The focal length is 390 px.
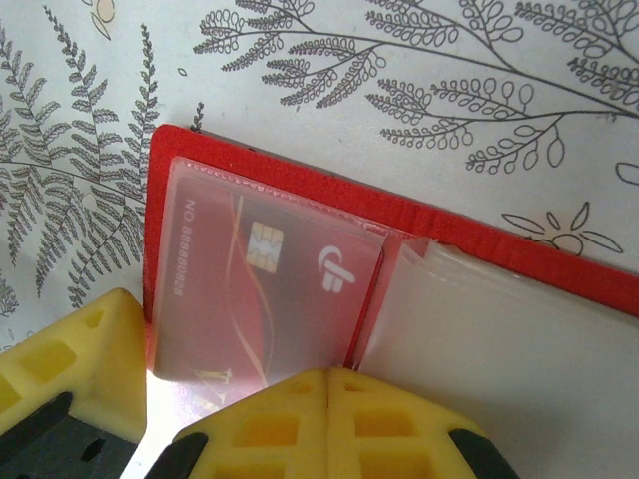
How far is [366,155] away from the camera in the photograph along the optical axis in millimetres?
84

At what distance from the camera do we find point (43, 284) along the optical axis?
0.489 ft

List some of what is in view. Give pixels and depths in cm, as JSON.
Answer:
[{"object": "card holder", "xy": [300, 200], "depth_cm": 8.7}, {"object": "red credit card", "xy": [265, 289], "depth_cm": 9.5}]

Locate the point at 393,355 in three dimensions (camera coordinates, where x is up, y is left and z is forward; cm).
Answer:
(-2.5, -1.5, 8.3)

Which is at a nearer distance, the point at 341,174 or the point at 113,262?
the point at 341,174

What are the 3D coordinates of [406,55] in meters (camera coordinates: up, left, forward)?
(0.036, -0.017, 0.077)

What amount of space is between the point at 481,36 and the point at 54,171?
0.137m

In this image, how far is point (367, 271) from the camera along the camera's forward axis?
0.272ft

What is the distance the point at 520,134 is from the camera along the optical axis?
0.070 meters

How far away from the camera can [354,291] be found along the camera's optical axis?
0.085 m

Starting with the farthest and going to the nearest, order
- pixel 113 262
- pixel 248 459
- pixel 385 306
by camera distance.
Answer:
1. pixel 113 262
2. pixel 385 306
3. pixel 248 459

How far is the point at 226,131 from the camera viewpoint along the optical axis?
0.099 m

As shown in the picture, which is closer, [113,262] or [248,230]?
[248,230]

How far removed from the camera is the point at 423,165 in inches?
3.11

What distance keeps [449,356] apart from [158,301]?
0.082 m

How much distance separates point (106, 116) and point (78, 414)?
8.3cm

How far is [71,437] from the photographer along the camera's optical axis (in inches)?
3.39
